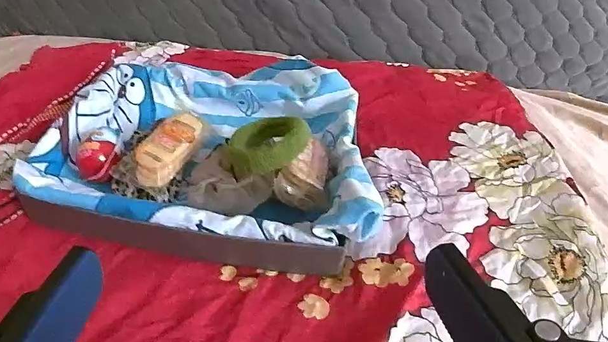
- Does the yellow snack located at column 175, row 139 surpass 9 cm in width? Reply YES or NO.
- NO.
- So how far is the blue-and-white striped cartoon cloth located at column 133, row 96 from the yellow snack located at column 175, row 139? Round it.
- ~14 cm.
- Farther one, the yellow snack located at column 175, row 139 or the blue-and-white striped cartoon cloth located at column 133, row 96?
- The blue-and-white striped cartoon cloth.
